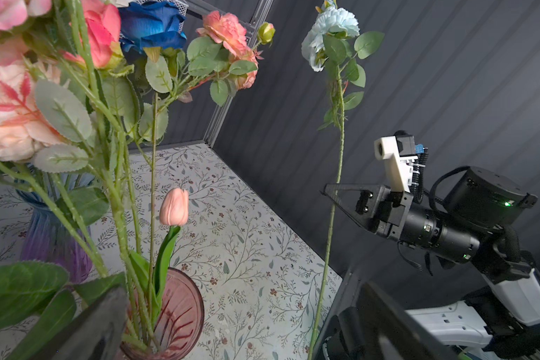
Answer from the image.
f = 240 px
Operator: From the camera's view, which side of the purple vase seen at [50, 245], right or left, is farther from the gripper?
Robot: Left.
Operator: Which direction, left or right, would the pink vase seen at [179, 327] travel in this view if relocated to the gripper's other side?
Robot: Right.
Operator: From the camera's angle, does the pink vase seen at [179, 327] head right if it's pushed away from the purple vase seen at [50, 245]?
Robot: Yes.
